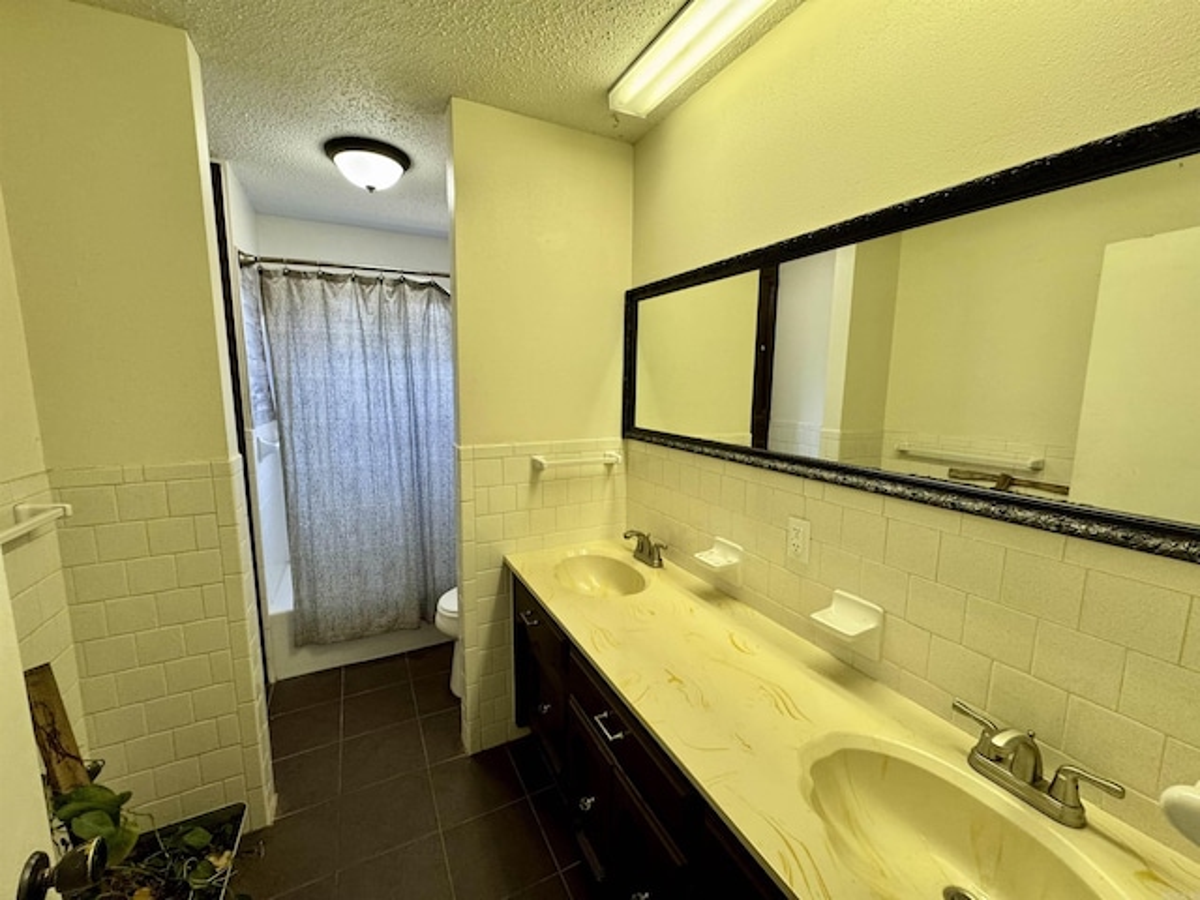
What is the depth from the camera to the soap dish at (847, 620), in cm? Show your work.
Edges: (810, 616), (880, 651)
Actual span parallel to the image plane: about 18.5 cm
Span in pixels = sqrt((880 - 810)^2 + (651 - 616)^2) = 78 px
Focal length: about 480 px
Depth = focal length * actual span / span in pixels = 480 * 18.5 / 78 = 113.8 cm
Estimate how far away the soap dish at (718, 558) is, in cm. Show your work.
Edges: (695, 553), (731, 573)
Actual span parallel to the image plane: about 13.0 cm
Span in pixels = sqrt((731 - 695)^2 + (573 - 553)^2) = 41 px
Depth = focal length * actual span / span in pixels = 480 * 13.0 / 41 = 152.2 cm
